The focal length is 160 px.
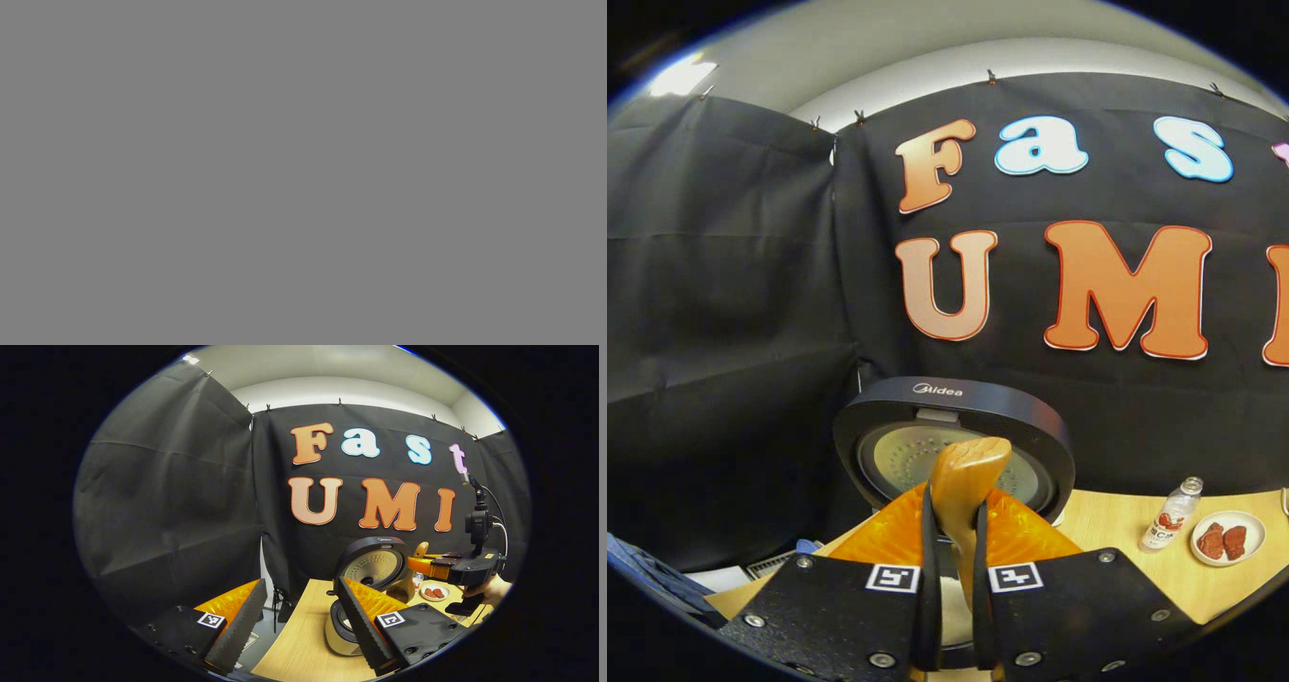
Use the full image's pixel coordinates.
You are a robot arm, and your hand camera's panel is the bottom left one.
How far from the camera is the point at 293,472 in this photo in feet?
3.08

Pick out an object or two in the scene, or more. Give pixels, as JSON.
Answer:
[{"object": "rice cooker", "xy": [340, 632]}]

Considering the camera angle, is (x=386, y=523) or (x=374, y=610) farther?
(x=386, y=523)

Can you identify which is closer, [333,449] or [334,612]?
[334,612]

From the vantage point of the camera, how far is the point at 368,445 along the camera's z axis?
0.79m

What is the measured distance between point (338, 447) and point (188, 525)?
0.91 meters

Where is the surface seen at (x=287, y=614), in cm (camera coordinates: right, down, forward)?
(-10.7, 99.6, 106.1)

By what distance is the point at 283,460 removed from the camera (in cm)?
95.2

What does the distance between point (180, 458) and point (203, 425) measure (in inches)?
9.65

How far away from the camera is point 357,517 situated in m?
0.83

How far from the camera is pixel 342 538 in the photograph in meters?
0.88

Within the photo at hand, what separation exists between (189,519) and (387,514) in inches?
38.28

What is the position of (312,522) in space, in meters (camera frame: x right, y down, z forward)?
(0.080, 0.061, 0.923)

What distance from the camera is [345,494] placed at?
84.3cm

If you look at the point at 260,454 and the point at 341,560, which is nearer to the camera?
the point at 341,560

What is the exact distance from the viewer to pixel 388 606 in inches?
3.08

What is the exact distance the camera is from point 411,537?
735mm

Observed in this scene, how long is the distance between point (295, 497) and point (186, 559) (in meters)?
0.71
